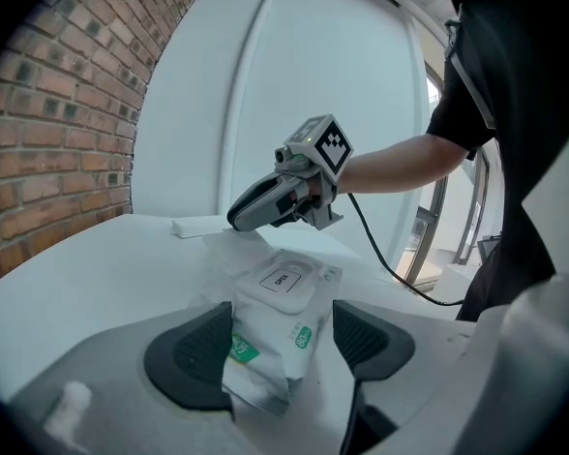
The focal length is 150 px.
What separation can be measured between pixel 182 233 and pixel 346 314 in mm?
365

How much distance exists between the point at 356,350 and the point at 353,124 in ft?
2.364

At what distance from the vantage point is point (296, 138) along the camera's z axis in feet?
0.610

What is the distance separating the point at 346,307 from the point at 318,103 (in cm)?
66.6

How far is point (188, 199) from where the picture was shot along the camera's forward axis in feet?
1.545

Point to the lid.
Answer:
(281, 281)

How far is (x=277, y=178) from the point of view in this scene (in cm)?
21.2

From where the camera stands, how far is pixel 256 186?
0.746 ft

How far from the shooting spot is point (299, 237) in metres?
0.482

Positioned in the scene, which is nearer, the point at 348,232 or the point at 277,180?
the point at 277,180

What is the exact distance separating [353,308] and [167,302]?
0.652 ft

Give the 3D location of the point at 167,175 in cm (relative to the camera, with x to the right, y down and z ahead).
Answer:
(-42.6, -19.3, 43.1)

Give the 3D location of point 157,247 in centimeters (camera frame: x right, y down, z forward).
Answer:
(-26.6, 4.1, 24.4)

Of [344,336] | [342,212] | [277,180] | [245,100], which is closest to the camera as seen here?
[344,336]

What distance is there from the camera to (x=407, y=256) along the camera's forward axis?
4.565 ft

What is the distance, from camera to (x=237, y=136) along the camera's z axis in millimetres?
450

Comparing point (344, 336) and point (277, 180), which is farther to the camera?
point (277, 180)

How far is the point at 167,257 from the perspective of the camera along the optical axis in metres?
0.224
